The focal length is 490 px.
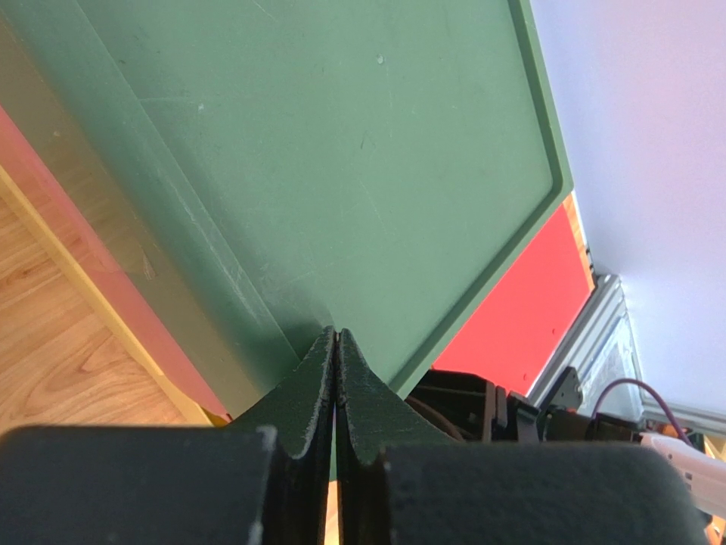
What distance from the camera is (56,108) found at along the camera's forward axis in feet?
0.38

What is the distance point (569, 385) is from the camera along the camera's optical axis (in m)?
0.72

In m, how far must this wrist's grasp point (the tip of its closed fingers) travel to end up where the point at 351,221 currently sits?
0.04

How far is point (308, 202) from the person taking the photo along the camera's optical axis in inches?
6.22

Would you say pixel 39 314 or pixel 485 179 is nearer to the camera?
pixel 485 179

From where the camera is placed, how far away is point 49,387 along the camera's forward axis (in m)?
0.28

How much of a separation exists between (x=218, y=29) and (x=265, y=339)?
9.1 centimetres

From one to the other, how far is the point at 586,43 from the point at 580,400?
0.49 m

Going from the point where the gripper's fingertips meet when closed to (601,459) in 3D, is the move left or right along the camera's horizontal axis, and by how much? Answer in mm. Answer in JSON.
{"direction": "right", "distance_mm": 25}

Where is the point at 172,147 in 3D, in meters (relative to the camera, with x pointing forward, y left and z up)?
(0.129, 0.052, 0.034)

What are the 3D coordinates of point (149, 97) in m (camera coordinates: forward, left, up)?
(0.125, 0.056, 0.046)

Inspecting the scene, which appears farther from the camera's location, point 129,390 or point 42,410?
point 129,390

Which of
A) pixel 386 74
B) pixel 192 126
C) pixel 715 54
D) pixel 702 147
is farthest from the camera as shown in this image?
pixel 702 147

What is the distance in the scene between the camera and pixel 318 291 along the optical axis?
160mm

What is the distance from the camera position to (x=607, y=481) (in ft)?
0.10

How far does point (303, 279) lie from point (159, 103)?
0.07 metres

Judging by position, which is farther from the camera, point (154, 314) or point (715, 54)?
point (715, 54)

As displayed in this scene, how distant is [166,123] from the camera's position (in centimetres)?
12.9

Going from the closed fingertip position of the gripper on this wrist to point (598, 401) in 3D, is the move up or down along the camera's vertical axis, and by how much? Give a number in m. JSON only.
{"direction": "down", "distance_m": 0.182}

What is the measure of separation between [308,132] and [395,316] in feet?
0.23

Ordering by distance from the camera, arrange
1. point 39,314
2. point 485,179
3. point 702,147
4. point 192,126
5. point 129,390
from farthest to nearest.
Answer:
1. point 702,147
2. point 129,390
3. point 39,314
4. point 485,179
5. point 192,126

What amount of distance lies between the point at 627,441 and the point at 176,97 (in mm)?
609

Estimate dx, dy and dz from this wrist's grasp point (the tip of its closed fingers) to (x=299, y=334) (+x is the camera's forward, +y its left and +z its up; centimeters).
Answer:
(0.5, 1.0, 0.1)

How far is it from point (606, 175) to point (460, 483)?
807 mm

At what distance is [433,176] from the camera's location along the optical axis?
0.641 ft

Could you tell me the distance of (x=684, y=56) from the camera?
0.60 m

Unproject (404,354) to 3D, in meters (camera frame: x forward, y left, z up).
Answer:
(0.184, -0.015, -0.031)
